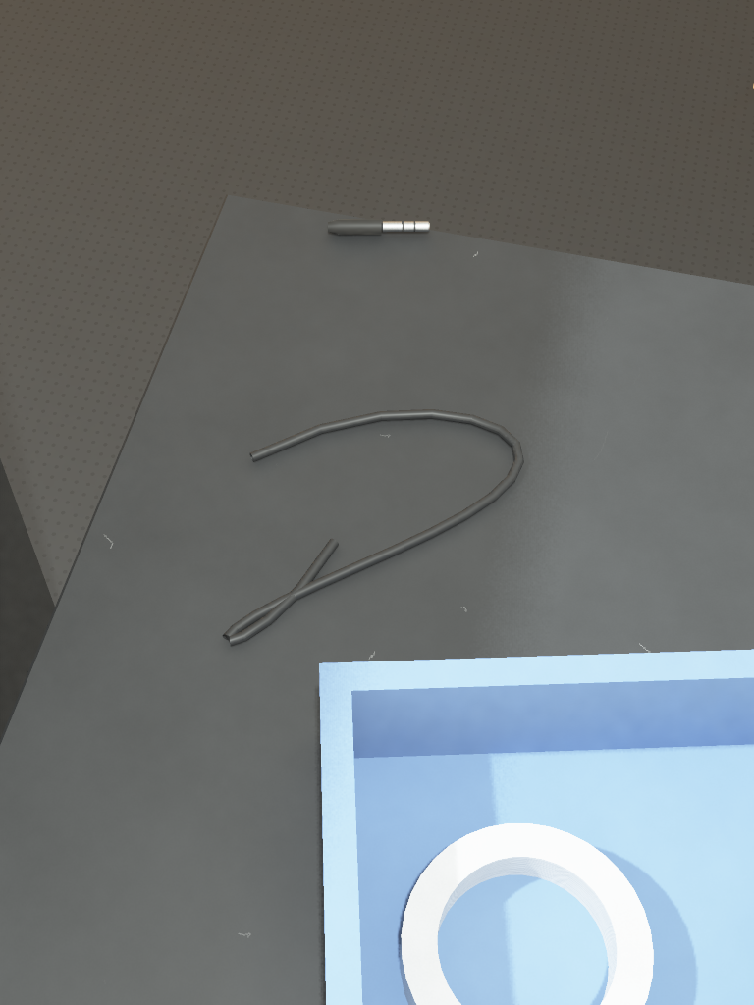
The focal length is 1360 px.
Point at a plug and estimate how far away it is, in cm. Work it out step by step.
Pixel: (374, 226)
Edge pixels: (328, 226), (429, 226)
Size in pixels = 429 - 328 = 101 px
True size ~ 6.2 cm
Depth = focal length * true size / size in pixels = 1360 * 6.2 / 101 = 83.5 cm
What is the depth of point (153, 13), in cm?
223.6
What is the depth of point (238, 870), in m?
0.620
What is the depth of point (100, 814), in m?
0.634
